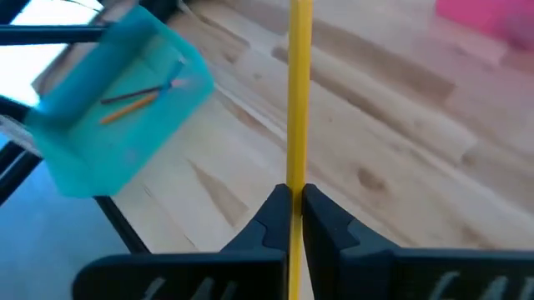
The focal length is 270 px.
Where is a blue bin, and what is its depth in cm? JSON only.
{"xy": [95, 153], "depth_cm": 43.4}
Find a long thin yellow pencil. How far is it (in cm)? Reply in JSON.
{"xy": [301, 13], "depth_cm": 8.9}
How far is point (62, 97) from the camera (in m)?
0.433
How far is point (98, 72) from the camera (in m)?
0.447
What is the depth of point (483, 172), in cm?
27.8
